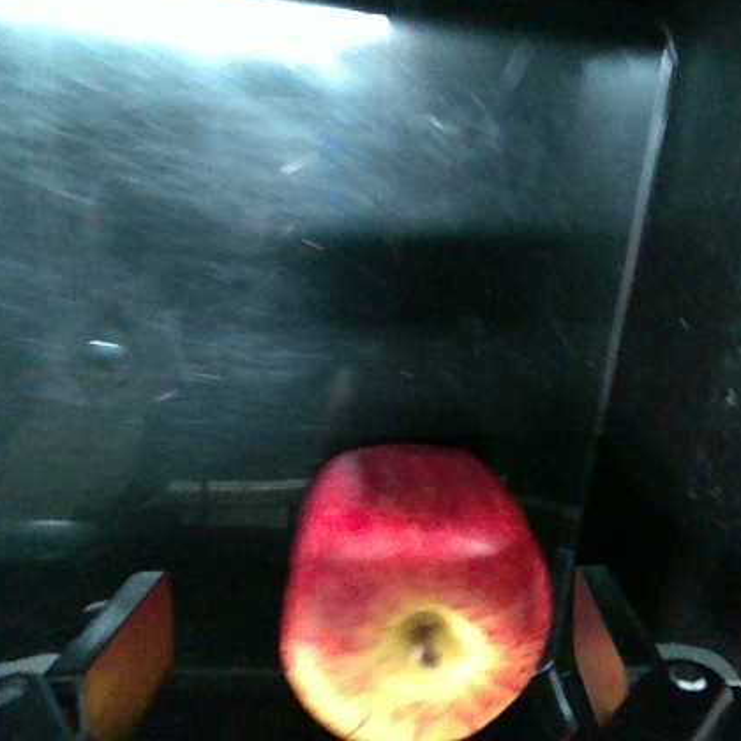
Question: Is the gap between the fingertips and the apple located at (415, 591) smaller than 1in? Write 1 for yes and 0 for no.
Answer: 1

